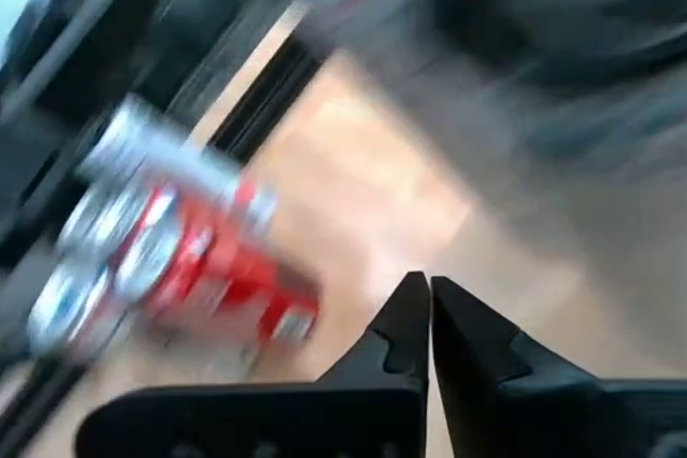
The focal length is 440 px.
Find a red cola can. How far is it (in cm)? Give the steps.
Position in the image: (213, 288)
Opposite edges: (154, 322), (232, 218)
Apparent size = sqrt((232 - 154)**2 + (322 - 218)**2) = 130 px
Actual size ~ 7.8 cm
Distance = focal length * actual size / apparent size = 440 * 7.8 / 130 = 26.4 cm
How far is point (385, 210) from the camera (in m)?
0.337
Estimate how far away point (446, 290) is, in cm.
9.3
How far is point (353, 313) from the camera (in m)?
0.310
